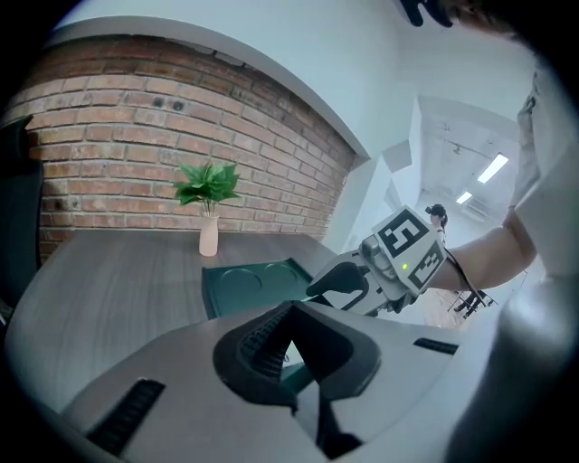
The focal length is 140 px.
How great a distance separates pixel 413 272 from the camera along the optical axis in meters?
0.11

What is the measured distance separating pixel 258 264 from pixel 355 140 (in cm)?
85.6

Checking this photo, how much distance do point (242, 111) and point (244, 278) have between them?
1.910ft

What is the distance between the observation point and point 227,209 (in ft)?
1.81

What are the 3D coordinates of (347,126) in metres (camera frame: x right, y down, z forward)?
(0.301, -0.548, 0.564)

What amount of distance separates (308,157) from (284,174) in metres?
0.18

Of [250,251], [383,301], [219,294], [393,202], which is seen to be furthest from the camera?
[393,202]

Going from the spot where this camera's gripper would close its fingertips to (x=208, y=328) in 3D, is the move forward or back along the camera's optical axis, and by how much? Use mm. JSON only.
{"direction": "back", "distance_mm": 50}

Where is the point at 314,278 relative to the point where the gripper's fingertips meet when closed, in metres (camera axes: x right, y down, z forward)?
(0.036, 0.029, 0.120)

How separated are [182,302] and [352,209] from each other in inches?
41.44

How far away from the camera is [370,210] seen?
102.0 cm

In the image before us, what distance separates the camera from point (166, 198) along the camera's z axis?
0.38 m

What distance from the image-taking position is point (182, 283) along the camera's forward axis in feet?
0.89

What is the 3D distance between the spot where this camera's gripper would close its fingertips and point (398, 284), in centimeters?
12.4

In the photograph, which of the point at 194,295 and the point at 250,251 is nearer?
the point at 194,295

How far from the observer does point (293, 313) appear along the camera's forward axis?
0.318 feet

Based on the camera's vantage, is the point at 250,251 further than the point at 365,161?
No

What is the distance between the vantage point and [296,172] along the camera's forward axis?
2.241 ft

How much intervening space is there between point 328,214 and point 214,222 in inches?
33.53

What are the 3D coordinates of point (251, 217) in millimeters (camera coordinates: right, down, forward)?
(-185, -72, 642)

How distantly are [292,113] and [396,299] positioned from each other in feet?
2.46

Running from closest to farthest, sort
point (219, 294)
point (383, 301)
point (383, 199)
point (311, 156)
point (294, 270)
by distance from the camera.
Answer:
point (383, 301), point (219, 294), point (294, 270), point (311, 156), point (383, 199)

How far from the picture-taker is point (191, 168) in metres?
0.26

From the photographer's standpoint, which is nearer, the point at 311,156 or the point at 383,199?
the point at 311,156

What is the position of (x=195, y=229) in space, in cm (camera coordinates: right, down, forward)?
(-38.6, -1.3, 49.8)

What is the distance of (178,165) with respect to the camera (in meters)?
0.37

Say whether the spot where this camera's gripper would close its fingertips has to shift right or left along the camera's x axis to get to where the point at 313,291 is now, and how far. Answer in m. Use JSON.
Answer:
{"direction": "right", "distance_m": 0.034}
